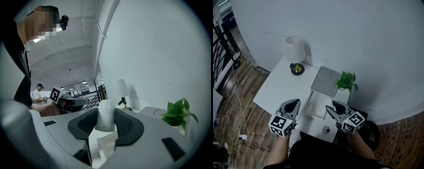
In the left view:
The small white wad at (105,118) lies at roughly 91 millimeters from the camera.
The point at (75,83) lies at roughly 6050 millimeters from the camera.
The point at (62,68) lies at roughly 3195 millimeters from the camera.
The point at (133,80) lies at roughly 501 millimeters from the camera.
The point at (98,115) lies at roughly 94 millimeters from the camera.
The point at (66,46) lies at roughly 1712 millimeters from the camera.
